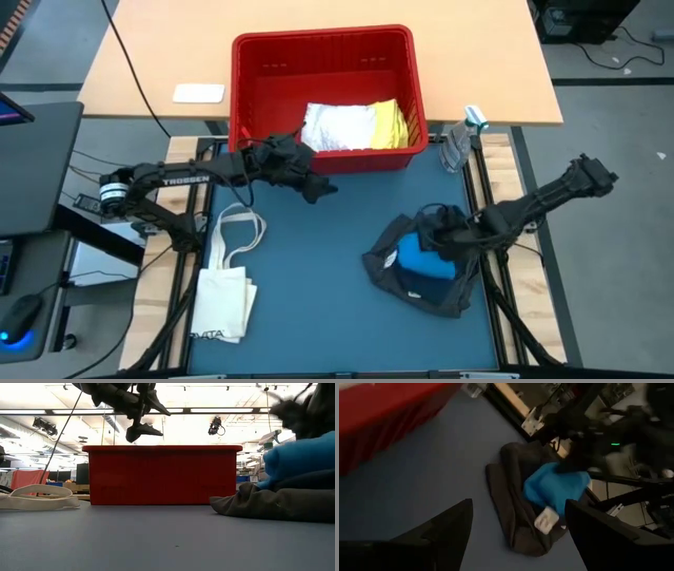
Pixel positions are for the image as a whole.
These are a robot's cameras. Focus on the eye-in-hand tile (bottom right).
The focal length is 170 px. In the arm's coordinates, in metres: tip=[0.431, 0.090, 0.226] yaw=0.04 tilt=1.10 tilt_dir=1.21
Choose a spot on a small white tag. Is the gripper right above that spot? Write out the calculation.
Small white tag: pixel (546, 520)
Where the gripper would land: (424, 558)
Error right in the image ≈ 0.214 m
Error up in the image ≈ 0.092 m
Image right, in the arm's axes = (cos(yaw), sin(yaw)) = (cos(0.04), sin(0.04)) = (0.999, 0.040)
Image up, in the arm's axes = (-sin(yaw), cos(yaw)) = (-0.040, 0.999)
Move = error right · image right + error up · image up = 0.214 · (0.999, 0.040) + 0.092 · (-0.040, 0.999) = (0.210, 0.100) m
New position = tip + move = (0.431, 0.090) + (0.210, 0.100) = (0.641, 0.190) m
Length of the move = √(0.210² + 0.100²) = 0.233 m
Lined up (within 0.02 m)? 0.233 ≥ 0.02, so no
